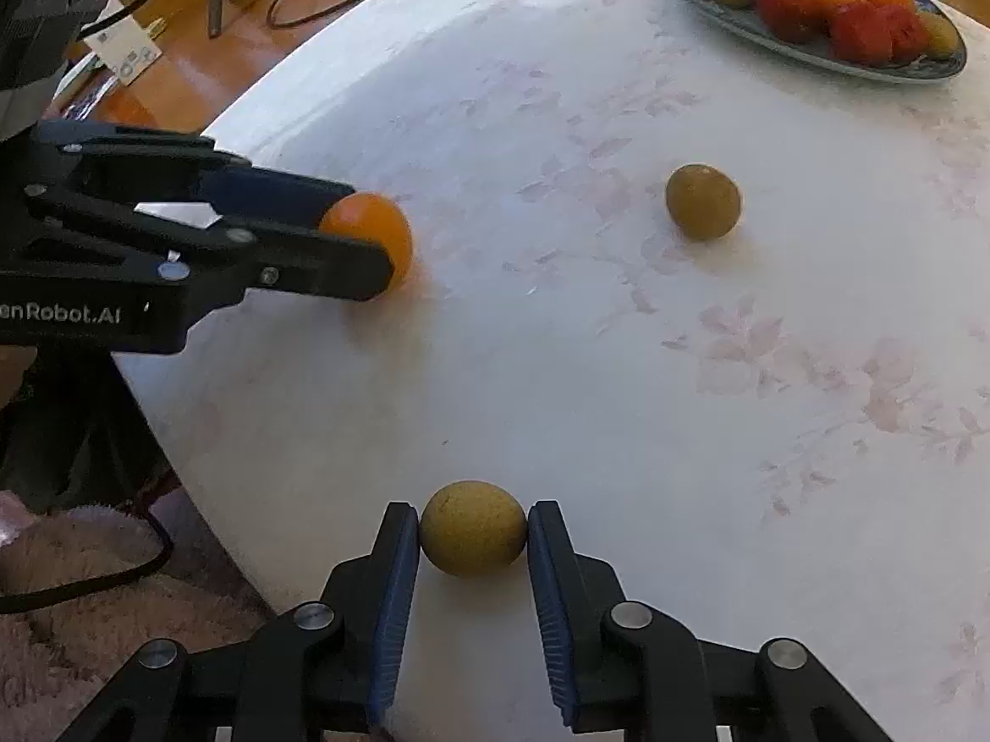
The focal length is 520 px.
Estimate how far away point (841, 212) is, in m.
0.142
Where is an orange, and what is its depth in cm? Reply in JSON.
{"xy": [373, 218], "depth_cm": 15.6}
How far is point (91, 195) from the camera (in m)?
0.129
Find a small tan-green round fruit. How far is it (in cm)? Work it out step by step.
Position in the image: (472, 527)
Edges: (473, 480), (473, 575)
Size in pixels = 575 − 480 = 95 px
Actual size ≈ 2.2 cm
Depth = focal length × actual size ÷ size in pixels = 520 × 2.2 ÷ 95 = 12.0 cm
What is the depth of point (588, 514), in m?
0.130
